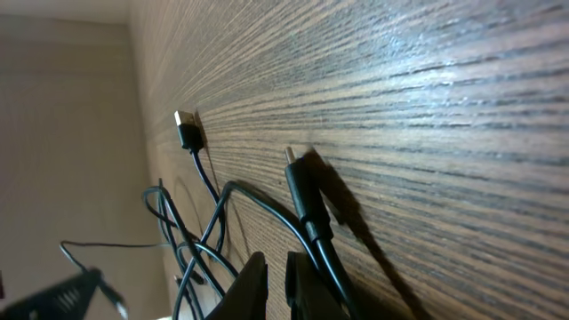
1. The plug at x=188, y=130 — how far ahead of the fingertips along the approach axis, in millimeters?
106 mm forward.
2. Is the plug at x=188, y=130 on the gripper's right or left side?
It's left for the plug at x=188, y=130.
